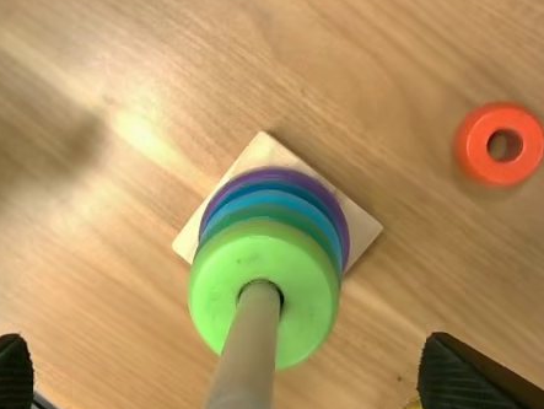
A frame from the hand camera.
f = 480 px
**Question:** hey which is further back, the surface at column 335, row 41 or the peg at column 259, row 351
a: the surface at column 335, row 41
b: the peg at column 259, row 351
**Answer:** a

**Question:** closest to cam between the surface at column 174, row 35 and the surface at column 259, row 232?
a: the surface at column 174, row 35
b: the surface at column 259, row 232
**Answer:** b

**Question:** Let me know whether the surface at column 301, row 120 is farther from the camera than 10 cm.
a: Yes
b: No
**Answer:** a

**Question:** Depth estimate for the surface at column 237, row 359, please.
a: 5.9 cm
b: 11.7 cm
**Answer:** b

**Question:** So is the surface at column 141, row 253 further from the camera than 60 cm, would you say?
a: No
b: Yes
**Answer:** a

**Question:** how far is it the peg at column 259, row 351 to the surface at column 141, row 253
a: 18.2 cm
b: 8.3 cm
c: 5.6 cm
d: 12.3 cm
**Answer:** a

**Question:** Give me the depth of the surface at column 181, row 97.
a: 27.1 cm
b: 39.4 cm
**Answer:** a

